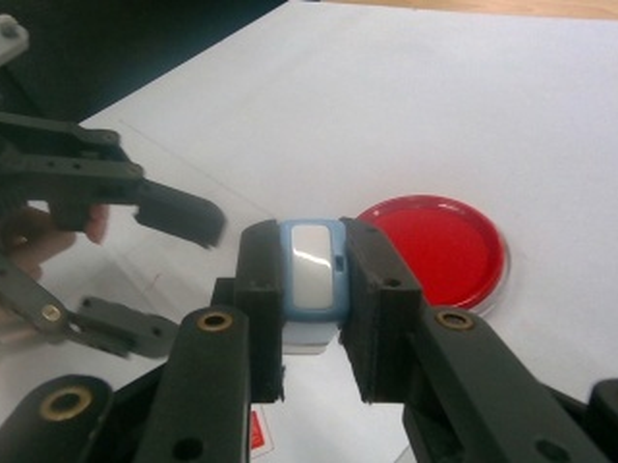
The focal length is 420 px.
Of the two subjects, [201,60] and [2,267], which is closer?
[2,267]

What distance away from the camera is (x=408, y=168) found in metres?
0.272

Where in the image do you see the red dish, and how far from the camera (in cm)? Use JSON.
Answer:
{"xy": [435, 247], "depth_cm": 20.8}

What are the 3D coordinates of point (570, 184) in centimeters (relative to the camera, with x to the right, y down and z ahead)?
(13.8, -2.5, 23.5)

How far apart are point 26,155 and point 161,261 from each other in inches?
4.47

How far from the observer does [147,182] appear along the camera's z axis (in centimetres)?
18.0

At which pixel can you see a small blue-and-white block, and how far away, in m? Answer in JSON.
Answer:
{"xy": [309, 276], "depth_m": 0.079}

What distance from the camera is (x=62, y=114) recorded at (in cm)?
102.8

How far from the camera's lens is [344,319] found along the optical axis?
79mm

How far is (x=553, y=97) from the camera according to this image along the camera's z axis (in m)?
0.290

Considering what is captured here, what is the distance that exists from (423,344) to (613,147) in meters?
0.245

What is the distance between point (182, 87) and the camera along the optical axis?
17.30 inches

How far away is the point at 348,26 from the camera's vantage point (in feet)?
1.489

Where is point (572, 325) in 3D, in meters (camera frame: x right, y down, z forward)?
(0.108, 0.039, 0.182)

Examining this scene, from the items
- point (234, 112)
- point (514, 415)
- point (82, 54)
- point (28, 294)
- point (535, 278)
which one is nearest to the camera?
point (514, 415)

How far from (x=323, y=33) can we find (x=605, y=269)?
36.3 centimetres

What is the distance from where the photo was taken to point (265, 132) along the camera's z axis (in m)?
0.343

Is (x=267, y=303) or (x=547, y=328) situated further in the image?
(x=547, y=328)

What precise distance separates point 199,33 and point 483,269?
1188 millimetres
